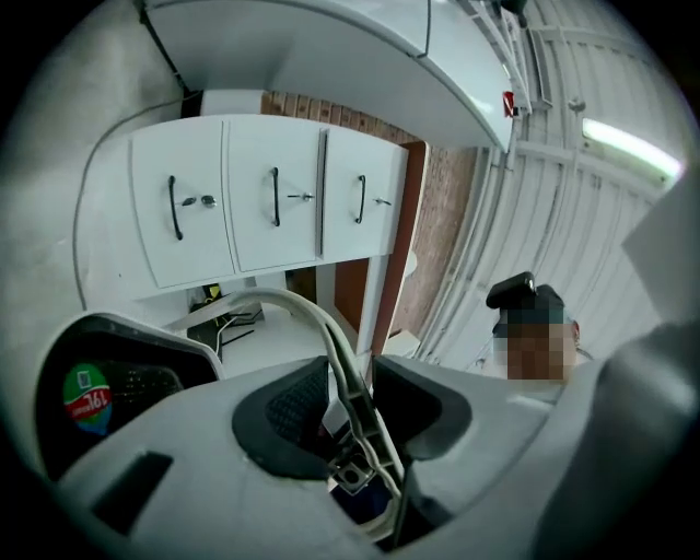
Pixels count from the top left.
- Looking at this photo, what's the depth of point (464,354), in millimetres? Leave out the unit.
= 2335
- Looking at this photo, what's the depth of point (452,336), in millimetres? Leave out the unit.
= 2508
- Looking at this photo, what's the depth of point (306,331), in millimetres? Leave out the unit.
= 843
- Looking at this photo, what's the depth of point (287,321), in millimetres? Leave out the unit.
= 888
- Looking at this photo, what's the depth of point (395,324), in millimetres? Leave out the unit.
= 1995
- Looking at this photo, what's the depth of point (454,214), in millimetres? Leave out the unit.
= 1608
